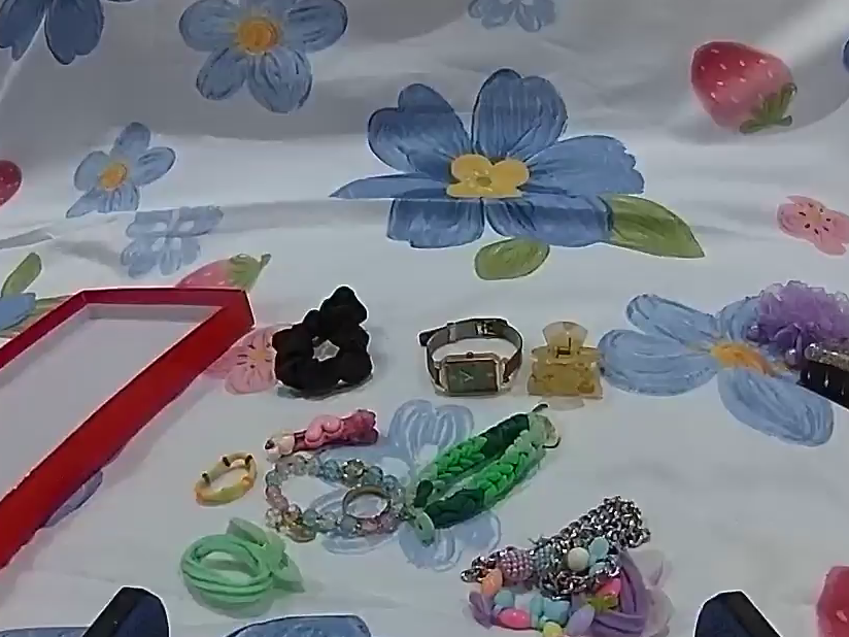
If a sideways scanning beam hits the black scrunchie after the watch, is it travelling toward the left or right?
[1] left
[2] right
1
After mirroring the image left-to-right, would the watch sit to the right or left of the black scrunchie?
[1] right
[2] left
2
